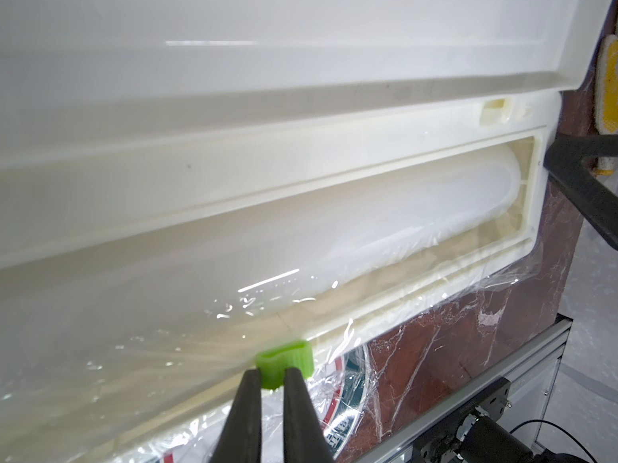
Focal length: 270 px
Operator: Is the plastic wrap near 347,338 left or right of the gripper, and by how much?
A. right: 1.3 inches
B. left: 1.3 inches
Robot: A.
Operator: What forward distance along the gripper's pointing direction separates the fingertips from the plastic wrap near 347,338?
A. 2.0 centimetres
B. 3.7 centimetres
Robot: A.
